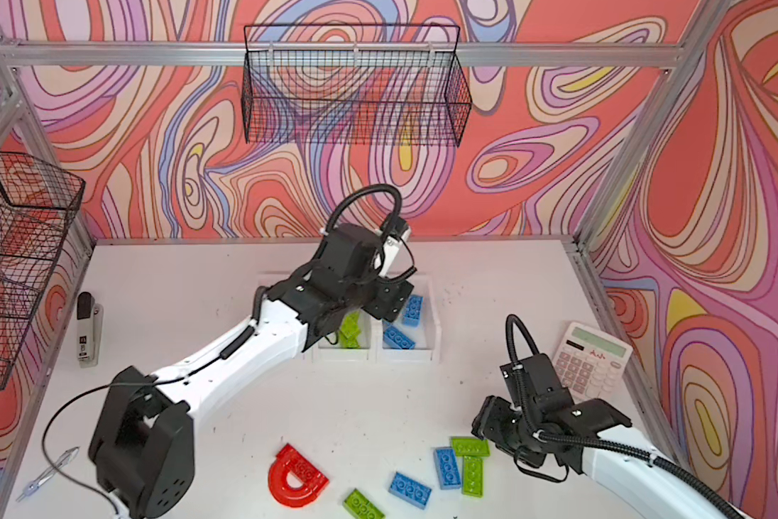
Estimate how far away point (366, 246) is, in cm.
65.2
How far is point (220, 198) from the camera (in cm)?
119.7
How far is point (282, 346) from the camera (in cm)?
58.6
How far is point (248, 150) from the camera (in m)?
1.112
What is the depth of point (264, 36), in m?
0.929
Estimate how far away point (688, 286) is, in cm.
93.7
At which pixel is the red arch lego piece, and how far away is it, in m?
(293, 482), 0.864 m
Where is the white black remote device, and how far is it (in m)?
(89, 314), 1.043 m
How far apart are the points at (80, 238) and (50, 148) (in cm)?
23.8
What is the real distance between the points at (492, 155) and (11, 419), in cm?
110.0
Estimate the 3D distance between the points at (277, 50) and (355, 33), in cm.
14.7
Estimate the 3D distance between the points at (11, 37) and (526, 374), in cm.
99.7
